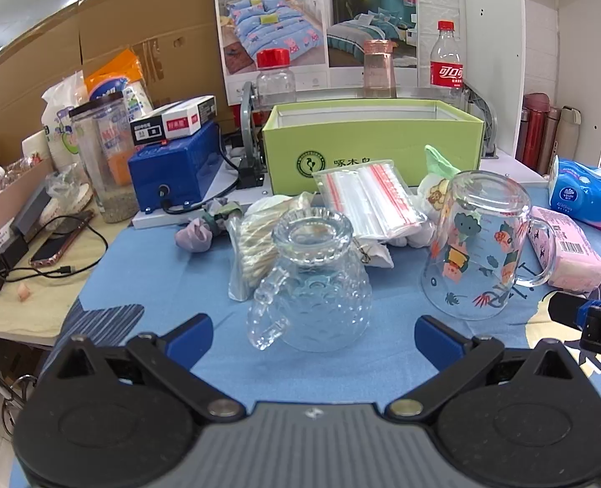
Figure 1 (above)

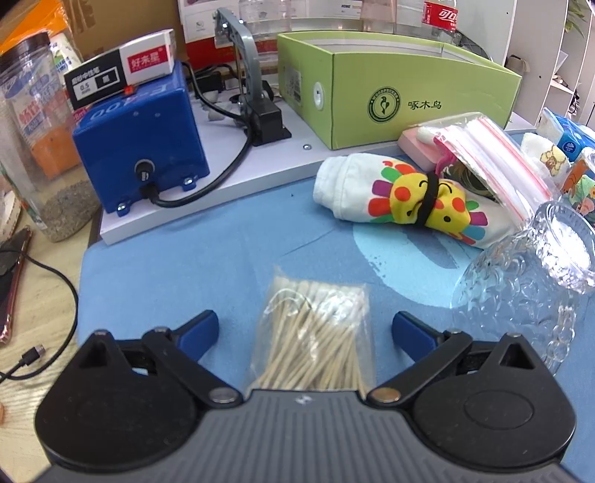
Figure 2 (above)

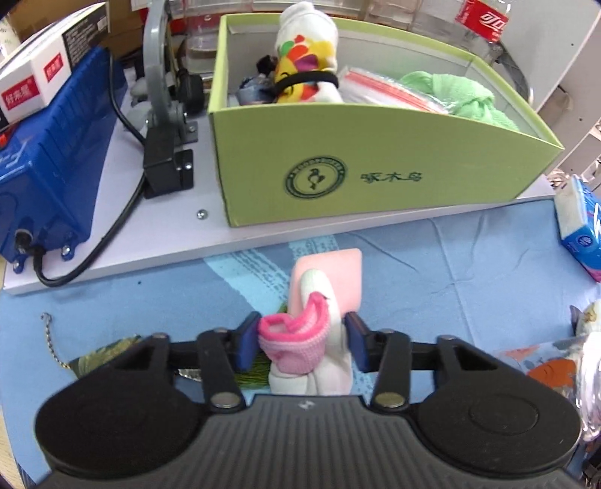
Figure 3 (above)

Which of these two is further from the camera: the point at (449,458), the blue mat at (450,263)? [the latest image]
the blue mat at (450,263)
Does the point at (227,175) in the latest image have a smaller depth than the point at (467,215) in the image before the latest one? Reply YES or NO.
YES
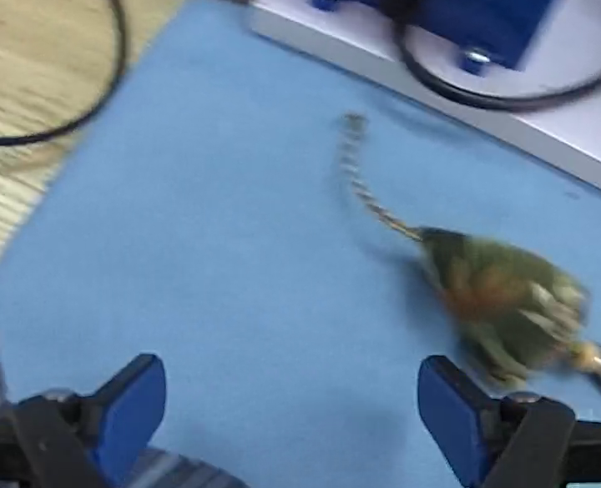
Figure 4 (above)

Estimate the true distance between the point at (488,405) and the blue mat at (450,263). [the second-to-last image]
6.7 in
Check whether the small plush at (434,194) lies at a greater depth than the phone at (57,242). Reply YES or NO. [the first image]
NO
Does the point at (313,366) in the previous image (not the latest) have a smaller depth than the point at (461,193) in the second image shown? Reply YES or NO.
YES
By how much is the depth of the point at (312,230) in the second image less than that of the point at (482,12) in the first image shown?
8.3 in
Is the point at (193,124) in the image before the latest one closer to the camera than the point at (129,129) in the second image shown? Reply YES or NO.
NO
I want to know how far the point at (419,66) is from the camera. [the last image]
8.1 in
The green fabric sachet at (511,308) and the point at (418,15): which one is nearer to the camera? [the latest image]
the green fabric sachet at (511,308)
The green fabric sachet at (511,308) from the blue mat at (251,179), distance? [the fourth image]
3.6 in
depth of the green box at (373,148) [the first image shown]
13.7 in
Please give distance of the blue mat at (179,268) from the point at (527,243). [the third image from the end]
8.0 in
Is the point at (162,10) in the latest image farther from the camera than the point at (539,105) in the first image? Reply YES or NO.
NO
